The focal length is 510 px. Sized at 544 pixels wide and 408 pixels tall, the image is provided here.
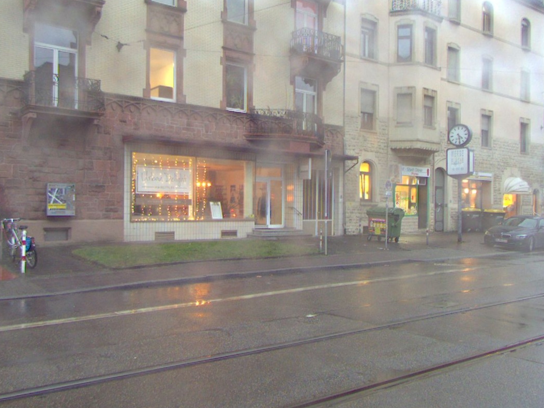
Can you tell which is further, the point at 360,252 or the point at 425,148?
the point at 425,148

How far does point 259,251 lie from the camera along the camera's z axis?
47.9 ft

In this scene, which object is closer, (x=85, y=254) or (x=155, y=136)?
(x=85, y=254)

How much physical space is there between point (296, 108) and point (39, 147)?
10.8 metres

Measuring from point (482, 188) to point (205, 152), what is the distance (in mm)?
21841

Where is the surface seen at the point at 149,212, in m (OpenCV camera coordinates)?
(-4.51, 0.31, 18.38)

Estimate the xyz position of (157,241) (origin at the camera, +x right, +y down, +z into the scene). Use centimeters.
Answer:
(-359, 112, 1565)

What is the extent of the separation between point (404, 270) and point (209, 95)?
1088 cm

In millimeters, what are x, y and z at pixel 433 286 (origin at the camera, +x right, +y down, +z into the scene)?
(3009, 1502, 10069)

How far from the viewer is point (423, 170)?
29424 millimetres

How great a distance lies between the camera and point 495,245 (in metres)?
22.8

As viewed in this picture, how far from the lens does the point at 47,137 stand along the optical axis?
15925 millimetres

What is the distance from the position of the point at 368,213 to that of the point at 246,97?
710 centimetres

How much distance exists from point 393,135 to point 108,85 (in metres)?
15.6

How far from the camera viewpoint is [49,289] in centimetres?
877

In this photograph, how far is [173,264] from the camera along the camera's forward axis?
11785mm

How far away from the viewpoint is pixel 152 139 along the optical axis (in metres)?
18.4

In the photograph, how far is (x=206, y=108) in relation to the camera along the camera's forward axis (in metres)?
20.0

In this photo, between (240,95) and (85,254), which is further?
(240,95)

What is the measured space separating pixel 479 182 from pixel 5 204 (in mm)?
30122

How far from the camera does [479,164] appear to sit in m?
33.8

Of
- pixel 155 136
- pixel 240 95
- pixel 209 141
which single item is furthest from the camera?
pixel 240 95

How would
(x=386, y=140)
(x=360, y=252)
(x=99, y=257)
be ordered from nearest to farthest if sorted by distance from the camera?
(x=99, y=257), (x=360, y=252), (x=386, y=140)
